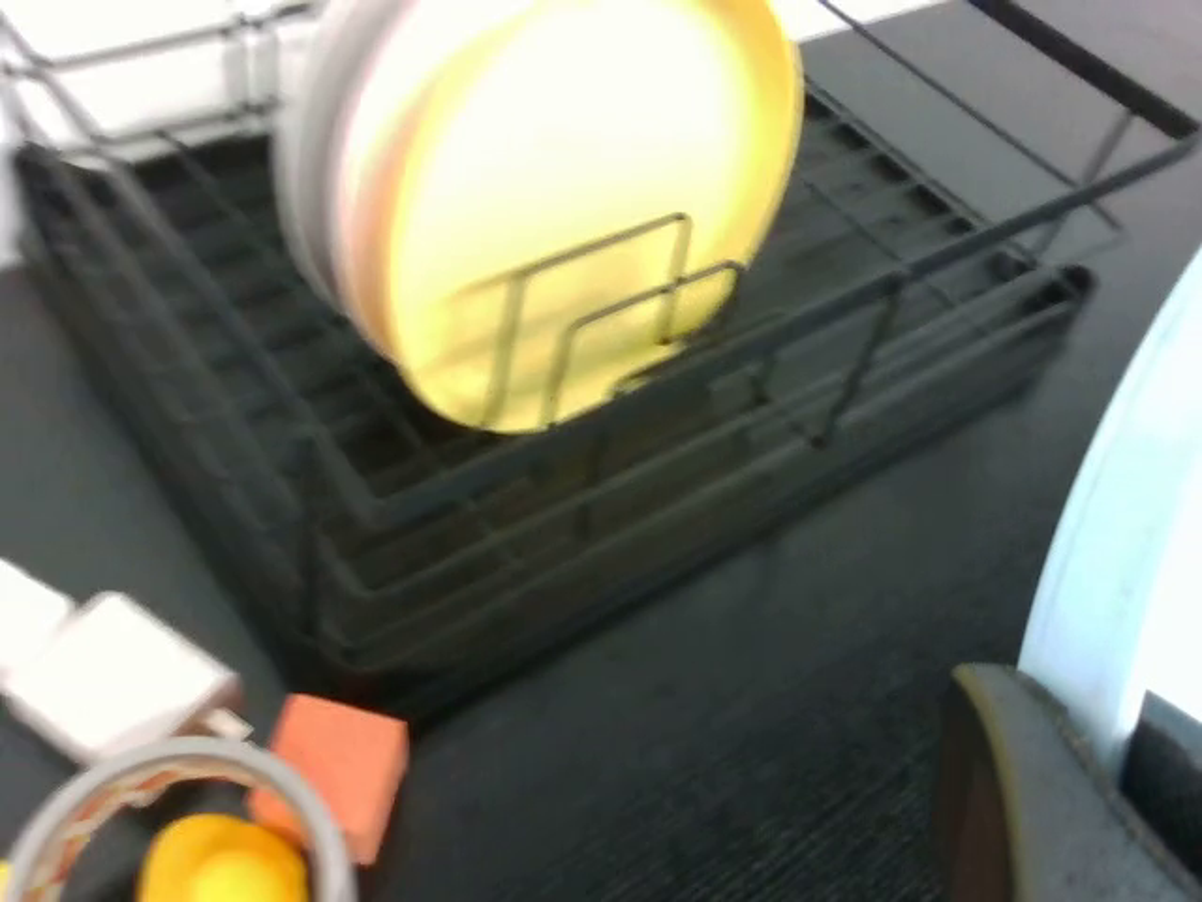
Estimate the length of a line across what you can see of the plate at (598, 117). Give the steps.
Physical size ~ 19.2 cm
Edges: (387, 328), (794, 47)
Size in the image = sqrt((794 - 387)**2 + (328 - 47)**2) = 495 px
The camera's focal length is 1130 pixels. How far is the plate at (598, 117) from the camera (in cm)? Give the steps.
Depth = focal length * physical size / size in the image = 1130 * 19.2 / 495 = 43.8 cm
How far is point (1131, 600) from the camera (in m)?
0.100
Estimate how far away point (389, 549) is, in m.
0.447
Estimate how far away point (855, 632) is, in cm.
46.1
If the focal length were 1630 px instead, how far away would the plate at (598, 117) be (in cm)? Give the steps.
Depth = focal length * physical size / size in the image = 1630 * 19.2 / 495 = 63.2 cm
